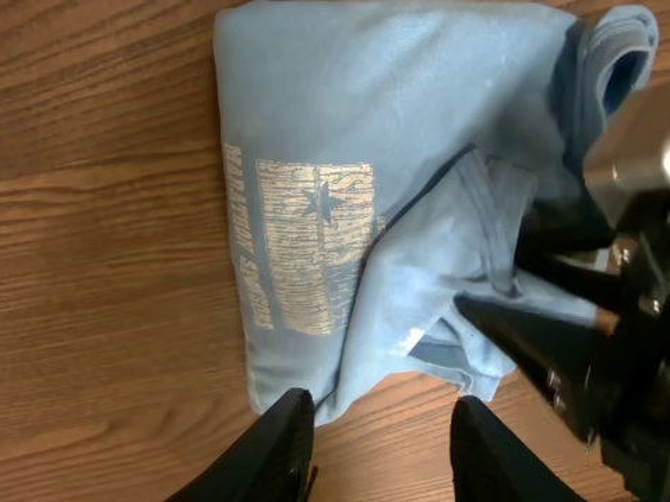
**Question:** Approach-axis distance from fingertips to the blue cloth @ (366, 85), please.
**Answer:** 0.12 meters

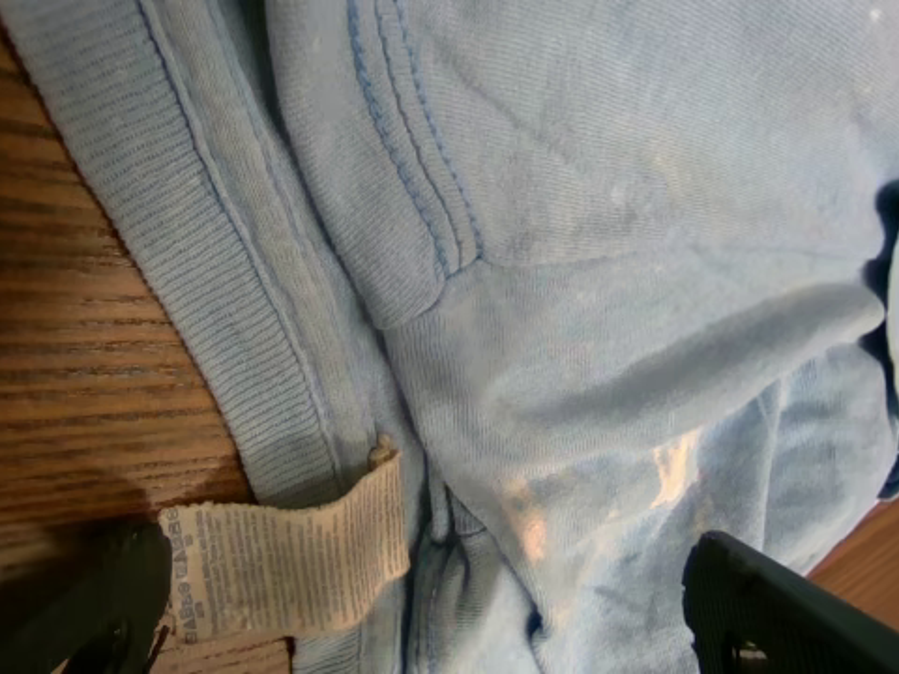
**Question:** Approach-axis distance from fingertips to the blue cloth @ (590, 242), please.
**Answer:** 0.05 meters

